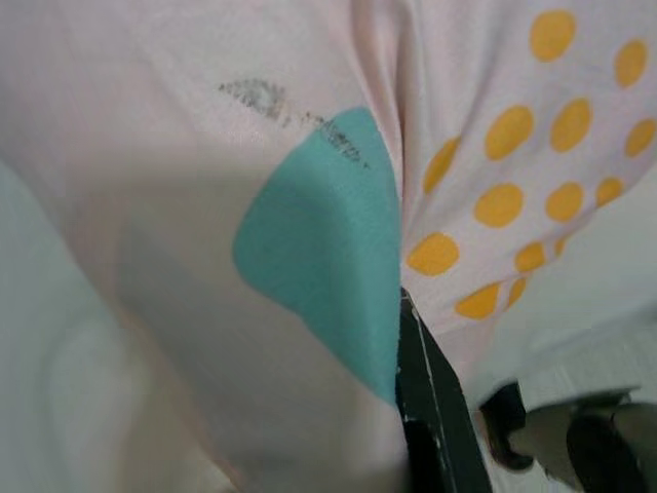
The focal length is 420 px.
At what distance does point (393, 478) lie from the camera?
0.066 m

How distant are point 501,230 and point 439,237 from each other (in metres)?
0.020

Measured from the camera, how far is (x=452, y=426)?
2.61 inches

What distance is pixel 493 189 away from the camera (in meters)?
0.111

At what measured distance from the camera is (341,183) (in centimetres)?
6.7

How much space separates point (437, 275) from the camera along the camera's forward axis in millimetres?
113

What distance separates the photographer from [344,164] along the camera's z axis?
66 millimetres

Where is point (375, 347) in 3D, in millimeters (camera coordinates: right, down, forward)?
(7, 16, 66)

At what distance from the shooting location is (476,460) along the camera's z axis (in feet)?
0.232

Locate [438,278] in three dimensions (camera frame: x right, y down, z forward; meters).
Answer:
(0.029, 0.009, 0.114)

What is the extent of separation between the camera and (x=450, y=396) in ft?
0.232

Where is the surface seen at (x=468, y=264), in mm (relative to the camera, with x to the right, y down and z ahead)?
(38, 5, 115)

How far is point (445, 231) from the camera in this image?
108 mm
